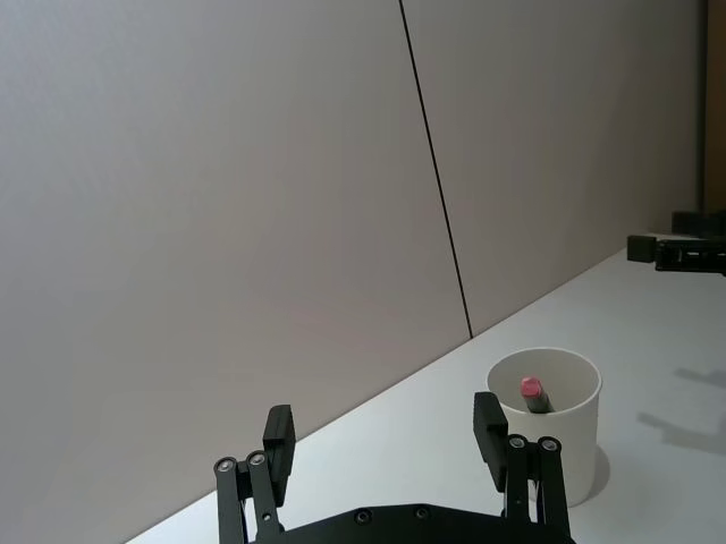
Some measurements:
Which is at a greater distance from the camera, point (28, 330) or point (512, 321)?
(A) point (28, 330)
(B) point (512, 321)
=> (B) point (512, 321)
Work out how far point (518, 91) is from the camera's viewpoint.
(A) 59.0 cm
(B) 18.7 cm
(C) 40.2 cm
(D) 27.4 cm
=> (A) 59.0 cm
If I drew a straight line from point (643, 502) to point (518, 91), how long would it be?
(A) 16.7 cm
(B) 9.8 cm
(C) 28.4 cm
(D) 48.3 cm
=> (D) 48.3 cm
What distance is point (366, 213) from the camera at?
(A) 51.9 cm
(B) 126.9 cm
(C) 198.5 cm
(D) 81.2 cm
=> (A) 51.9 cm
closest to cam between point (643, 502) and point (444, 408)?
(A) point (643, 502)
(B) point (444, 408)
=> (A) point (643, 502)
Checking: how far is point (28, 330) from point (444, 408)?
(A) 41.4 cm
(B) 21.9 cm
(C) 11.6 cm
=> (A) 41.4 cm
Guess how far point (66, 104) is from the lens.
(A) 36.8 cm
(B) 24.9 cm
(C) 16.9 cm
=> (A) 36.8 cm
